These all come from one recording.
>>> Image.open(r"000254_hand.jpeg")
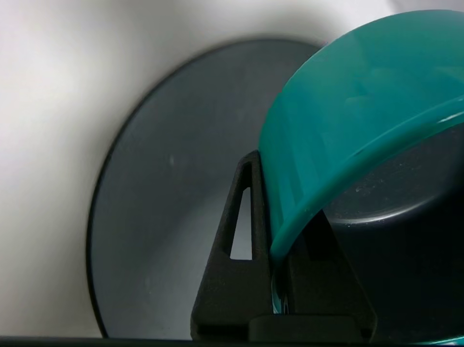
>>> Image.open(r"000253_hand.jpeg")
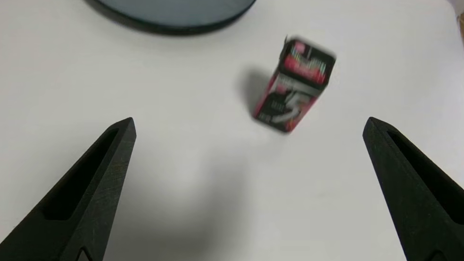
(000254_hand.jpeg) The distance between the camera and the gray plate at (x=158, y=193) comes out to 6.7 inches.
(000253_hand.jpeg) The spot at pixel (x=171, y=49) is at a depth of 12.6 inches.
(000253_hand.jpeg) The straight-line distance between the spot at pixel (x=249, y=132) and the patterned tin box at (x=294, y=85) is 2.6 inches.
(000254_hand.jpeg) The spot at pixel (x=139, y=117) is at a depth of 6.6 inches.
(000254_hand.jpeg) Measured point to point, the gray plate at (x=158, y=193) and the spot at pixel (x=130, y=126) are 1.5 inches apart.
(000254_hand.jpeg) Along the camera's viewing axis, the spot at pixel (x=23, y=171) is 5.8 inches out.
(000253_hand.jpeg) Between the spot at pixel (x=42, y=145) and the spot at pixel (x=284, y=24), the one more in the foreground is the spot at pixel (x=42, y=145).
